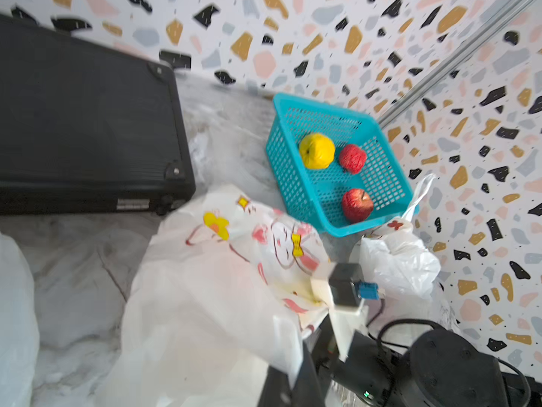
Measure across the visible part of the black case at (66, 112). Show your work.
True size ≈ 20.2 cm
Endpoints: (66, 33), (66, 212)
Size in the image = 212 - 33 = 179 px
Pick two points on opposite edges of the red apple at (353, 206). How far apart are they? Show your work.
True size ≈ 6.6 cm
Endpoints: (343, 212), (370, 197)
Size in the image = sqrt((370 - 343)^2 + (212 - 197)^2) = 31 px
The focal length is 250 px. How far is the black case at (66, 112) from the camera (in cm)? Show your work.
Depth = focal length * true size / size in the image = 250 * 20.2 / 179 = 28.2 cm
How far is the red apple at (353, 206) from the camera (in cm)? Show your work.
Depth = focal length * true size / size in the image = 250 * 6.6 / 31 = 53.2 cm
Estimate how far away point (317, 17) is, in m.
0.47
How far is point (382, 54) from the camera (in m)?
0.61
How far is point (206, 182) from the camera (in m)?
0.40
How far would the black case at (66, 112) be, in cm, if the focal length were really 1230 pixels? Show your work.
Depth = focal length * true size / size in the image = 1230 * 20.2 / 179 = 138.8 cm
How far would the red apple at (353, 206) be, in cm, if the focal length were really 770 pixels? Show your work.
Depth = focal length * true size / size in the image = 770 * 6.6 / 31 = 163.9 cm
